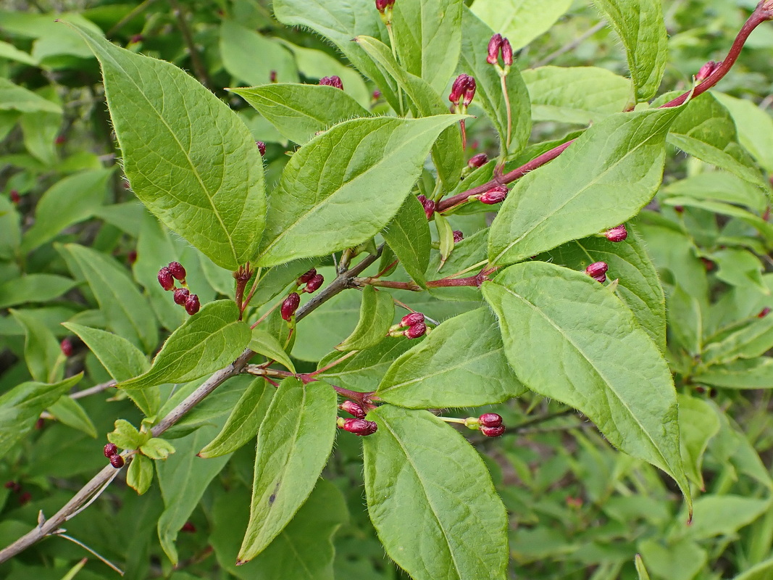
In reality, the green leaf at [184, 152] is 3cm wide.
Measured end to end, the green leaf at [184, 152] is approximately 7cm.
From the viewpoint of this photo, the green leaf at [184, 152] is 19cm away.
